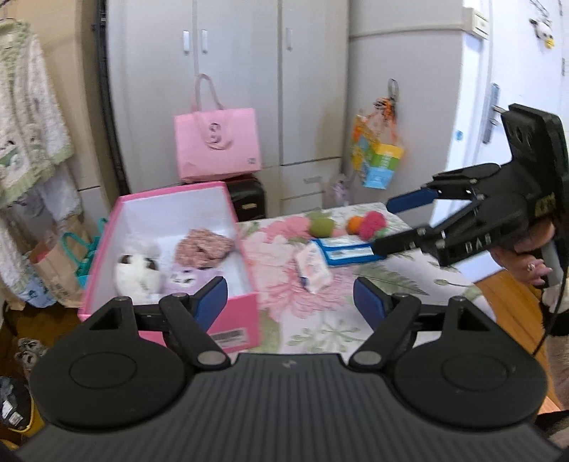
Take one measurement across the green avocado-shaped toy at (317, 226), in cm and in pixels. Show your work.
Actual size ≈ 4.5 cm
Opposite edges: (310, 224), (332, 230)
Size in pixels = sqrt((332 - 310)^2 + (230 - 224)^2) = 23 px
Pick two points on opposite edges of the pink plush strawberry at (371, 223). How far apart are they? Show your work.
Actual size ≈ 5.8 cm
Opposite edges: (358, 234), (382, 215)
Size in pixels = sqrt((382 - 358)^2 + (234 - 215)^2) = 31 px
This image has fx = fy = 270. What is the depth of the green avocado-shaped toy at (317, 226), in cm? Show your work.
Distance = focal length * actual size / size in pixels = 270 * 4.5 / 23 = 52.8 cm
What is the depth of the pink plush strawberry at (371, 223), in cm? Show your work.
Distance = focal length * actual size / size in pixels = 270 * 5.8 / 31 = 50.5 cm
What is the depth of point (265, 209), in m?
1.04
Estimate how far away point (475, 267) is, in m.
1.11
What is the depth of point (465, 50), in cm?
52.5
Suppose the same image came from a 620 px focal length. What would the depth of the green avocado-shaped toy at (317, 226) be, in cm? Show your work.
Distance = focal length * actual size / size in pixels = 620 * 4.5 / 23 = 121.3 cm
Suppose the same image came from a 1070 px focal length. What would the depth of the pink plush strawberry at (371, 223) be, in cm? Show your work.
Distance = focal length * actual size / size in pixels = 1070 * 5.8 / 31 = 200.2 cm
